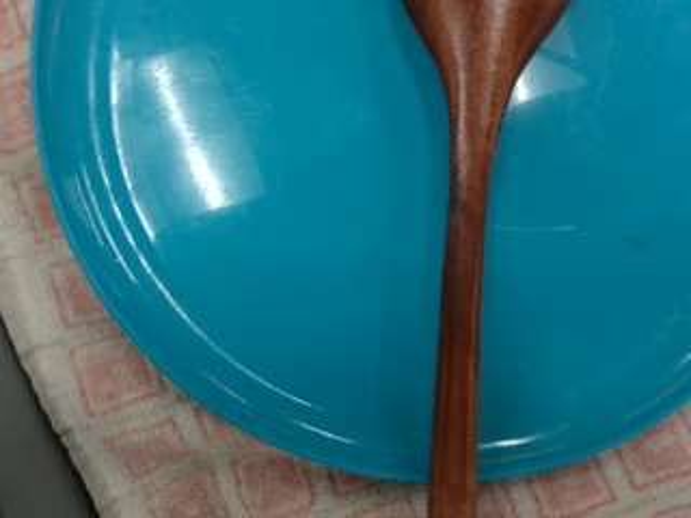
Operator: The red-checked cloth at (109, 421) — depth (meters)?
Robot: About 0.154 m from the camera.
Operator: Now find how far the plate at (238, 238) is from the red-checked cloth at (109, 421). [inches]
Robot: Around 2.1 in.
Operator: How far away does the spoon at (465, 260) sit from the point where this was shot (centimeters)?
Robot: 13.8 cm.
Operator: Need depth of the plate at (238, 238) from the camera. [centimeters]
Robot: 15.1 cm.
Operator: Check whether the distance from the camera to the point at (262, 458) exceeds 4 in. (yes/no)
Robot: Yes
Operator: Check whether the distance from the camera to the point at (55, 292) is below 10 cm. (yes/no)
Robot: No
